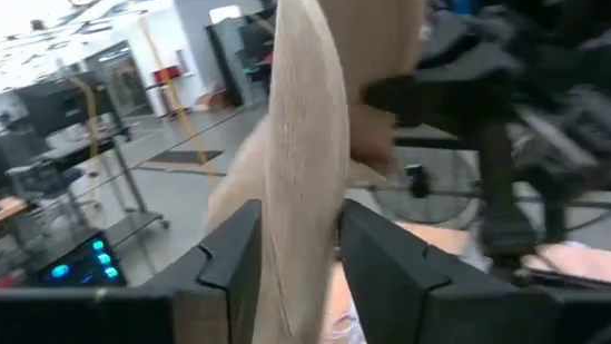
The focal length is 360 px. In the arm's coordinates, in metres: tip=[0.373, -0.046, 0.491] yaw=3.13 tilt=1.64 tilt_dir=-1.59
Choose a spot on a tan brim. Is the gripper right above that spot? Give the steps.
Tan brim: pixel (306, 156)
Spot straight below the gripper: (297, 211)
Offset right in the picture ~ 0.006 m
Offset up in the picture ~ 0.000 m
Picture right, in the arm's axes = (cos(yaw), sin(yaw)) = (cos(3.13), sin(3.13)) = (-1.000, 0.012)
Picture up, in the arm's axes = (-sin(yaw), cos(yaw)) = (-0.012, -1.000)
Move = offset right * picture right + offset up * picture up = 0.006 * (-1.000, 0.012) + 0.000 * (-0.012, -1.000) = (-0.006, 0.000) m
New position = tip + move = (0.373, -0.046) + (-0.006, 0.000) = (0.367, -0.046) m
Distance to move = sqrt((-0.006)**2 + 0.000**2) = 0.006 m
Lined up (within 0.02 m)? 0.006 < 0.02, so yes
